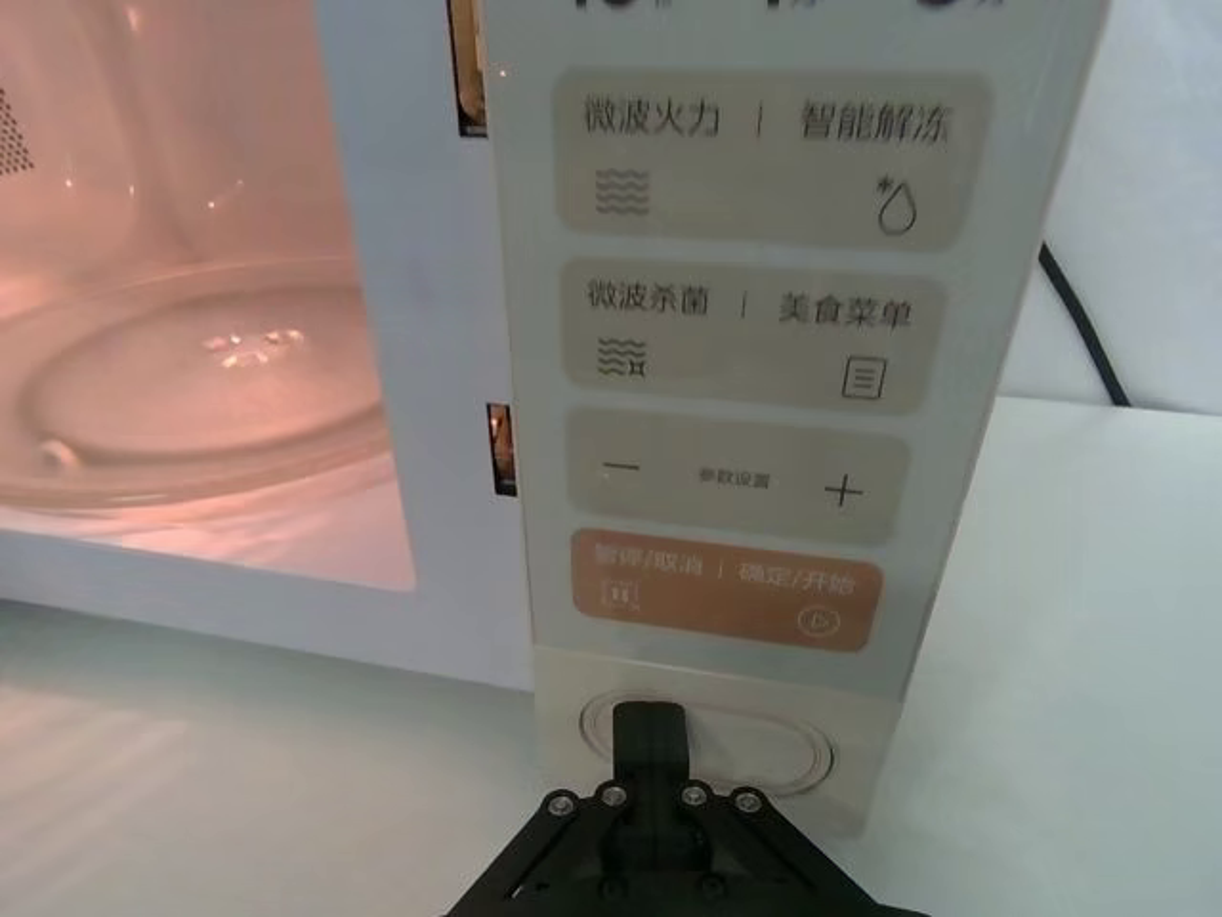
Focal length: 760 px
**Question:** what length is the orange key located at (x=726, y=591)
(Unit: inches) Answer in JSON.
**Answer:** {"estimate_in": 2.3}

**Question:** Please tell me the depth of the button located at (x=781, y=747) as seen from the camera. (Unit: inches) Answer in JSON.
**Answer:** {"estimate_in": 6.5}

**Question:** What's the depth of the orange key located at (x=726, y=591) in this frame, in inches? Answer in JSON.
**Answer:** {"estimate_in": 5.8}

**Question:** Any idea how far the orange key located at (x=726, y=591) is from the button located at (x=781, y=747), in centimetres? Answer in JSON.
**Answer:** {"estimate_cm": 4.6}

